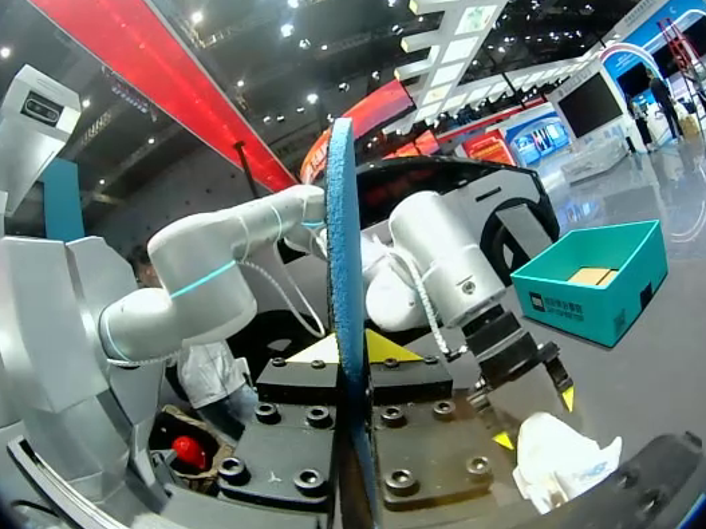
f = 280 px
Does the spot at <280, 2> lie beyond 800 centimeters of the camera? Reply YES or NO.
NO

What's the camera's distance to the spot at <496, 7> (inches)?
171.3 inches

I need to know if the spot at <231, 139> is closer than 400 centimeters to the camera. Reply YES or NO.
NO

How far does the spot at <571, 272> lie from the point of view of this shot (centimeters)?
72.3 centimeters

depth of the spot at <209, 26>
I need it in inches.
135.7 inches

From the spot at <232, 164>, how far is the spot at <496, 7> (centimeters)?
833.7 centimeters

